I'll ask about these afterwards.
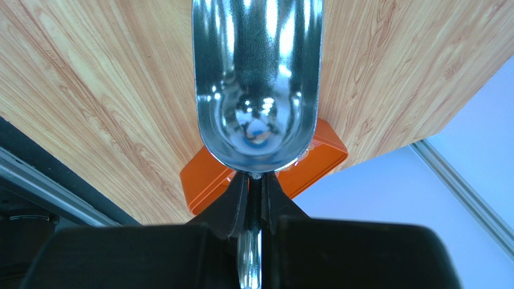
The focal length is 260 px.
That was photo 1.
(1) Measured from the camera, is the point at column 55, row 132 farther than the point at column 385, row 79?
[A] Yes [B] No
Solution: B
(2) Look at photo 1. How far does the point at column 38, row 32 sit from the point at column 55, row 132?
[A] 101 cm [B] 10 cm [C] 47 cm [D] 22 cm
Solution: B
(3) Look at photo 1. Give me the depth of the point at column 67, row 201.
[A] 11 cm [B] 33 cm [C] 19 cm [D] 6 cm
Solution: B
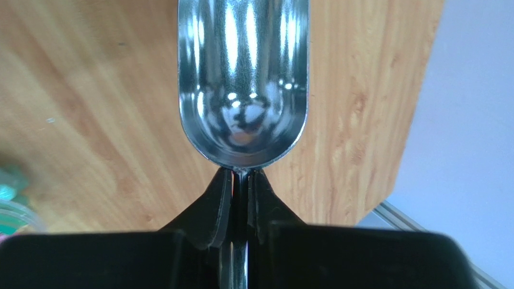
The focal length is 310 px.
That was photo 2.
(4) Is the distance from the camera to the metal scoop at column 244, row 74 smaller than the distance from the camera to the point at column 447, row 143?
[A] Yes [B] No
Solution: A
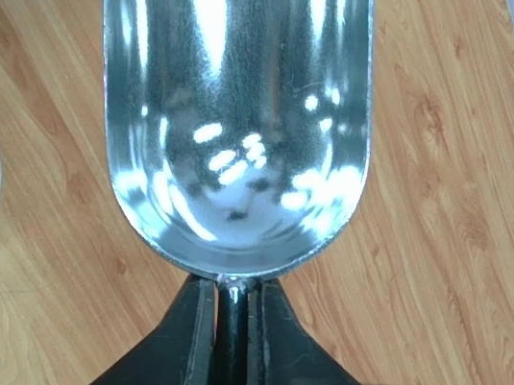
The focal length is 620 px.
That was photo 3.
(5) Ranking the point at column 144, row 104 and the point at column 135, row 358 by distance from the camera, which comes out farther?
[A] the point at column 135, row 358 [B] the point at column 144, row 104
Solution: B
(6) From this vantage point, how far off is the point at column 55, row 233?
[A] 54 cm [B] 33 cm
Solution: B
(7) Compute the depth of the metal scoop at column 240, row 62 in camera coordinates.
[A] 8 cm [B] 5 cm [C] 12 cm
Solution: C
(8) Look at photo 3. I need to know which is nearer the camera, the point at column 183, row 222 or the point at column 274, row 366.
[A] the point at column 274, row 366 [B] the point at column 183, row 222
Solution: A
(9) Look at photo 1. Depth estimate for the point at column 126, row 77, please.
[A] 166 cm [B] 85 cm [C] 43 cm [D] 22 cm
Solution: D
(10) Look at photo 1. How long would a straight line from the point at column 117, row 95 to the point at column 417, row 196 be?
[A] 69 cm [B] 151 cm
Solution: A
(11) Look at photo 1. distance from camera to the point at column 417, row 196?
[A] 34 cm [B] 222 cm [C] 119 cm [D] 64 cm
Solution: D
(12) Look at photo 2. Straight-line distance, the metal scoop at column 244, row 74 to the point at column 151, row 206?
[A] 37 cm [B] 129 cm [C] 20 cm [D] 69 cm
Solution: C
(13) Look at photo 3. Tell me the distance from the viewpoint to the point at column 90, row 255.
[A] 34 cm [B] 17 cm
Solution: A
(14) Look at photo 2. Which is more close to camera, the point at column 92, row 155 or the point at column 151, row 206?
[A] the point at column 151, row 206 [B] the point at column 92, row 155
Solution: B
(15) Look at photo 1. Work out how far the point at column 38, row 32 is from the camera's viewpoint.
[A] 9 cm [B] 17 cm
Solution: B
